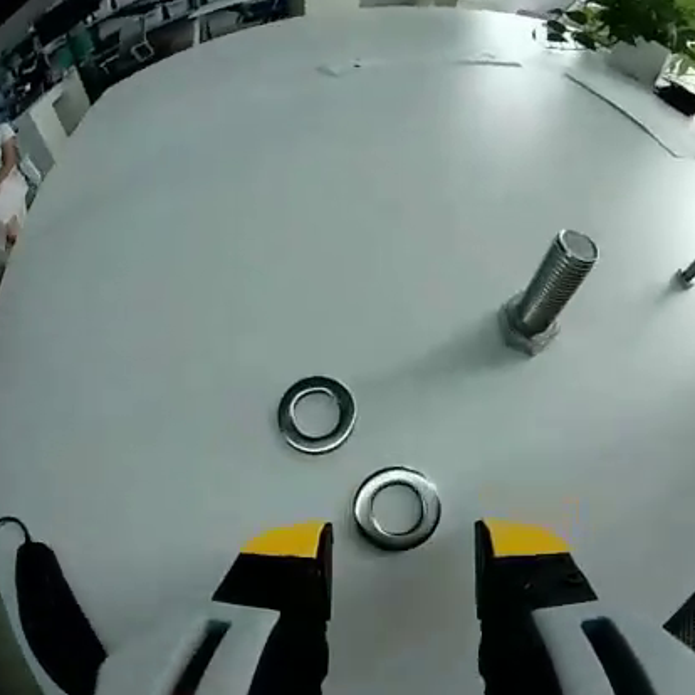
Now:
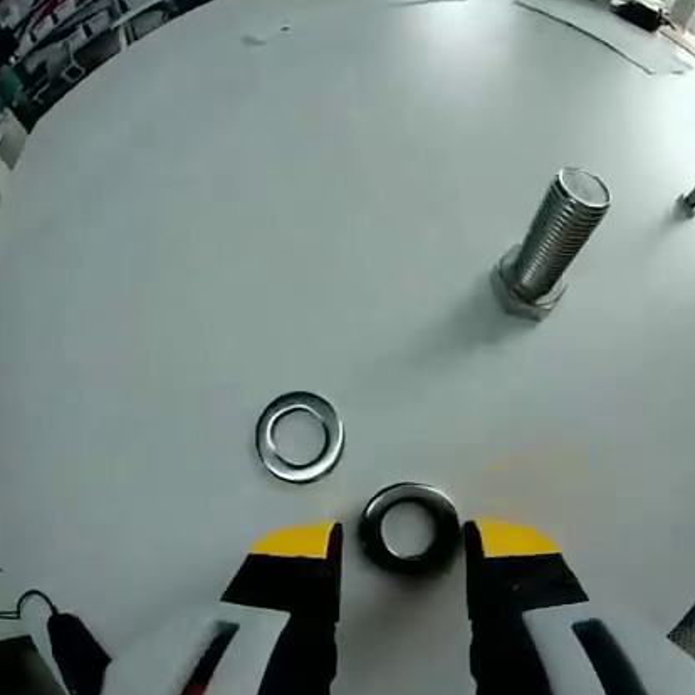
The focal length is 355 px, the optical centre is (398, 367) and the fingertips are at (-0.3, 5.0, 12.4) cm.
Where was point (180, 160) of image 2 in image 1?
[240, 166]
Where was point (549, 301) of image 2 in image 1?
[544, 338]
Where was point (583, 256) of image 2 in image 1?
[576, 303]
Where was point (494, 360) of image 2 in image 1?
[492, 383]
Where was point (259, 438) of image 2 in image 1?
[281, 411]
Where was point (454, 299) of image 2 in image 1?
[463, 328]
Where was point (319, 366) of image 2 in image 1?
[341, 359]
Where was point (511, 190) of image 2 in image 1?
[527, 246]
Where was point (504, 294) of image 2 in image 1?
[507, 329]
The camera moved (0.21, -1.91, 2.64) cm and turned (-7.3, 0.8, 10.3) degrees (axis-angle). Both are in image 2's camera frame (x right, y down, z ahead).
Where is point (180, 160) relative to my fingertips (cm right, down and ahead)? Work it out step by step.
Match in image 1: (240, 166)
Lens distortion: too large to triangulate
Depth ~ 18.4 cm
Right of the camera ~ -15.4 cm
Down from the camera ~ -14.7 cm
From the fingertips = (right, down, depth) - fingertips = (-15.4, -14.7, 18.4) - (-0.3, 5.0, 12.4) = (-15.1, -19.7, 6.0) cm
Between the fingers? no
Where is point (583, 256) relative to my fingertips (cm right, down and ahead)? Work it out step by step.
Match in image 1: (576, 303)
Lens distortion: too large to triangulate
Depth ~ 15.4 cm
Right of the camera ~ 9.2 cm
Down from the camera ~ -5.6 cm
From the fingertips = (right, down, depth) - fingertips = (9.2, -5.6, 15.4) - (-0.3, 5.0, 12.4) = (9.5, -10.6, 3.0) cm
Between the fingers? no
